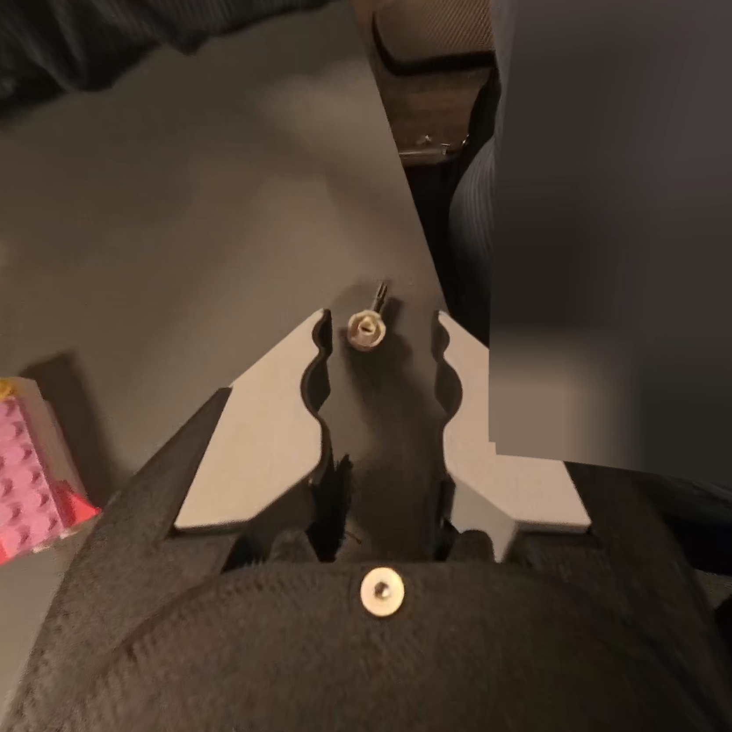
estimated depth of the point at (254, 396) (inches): 3.6
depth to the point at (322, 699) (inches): 1.7
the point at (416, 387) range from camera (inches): 6.2
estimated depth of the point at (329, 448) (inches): 3.1
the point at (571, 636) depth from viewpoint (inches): 1.8
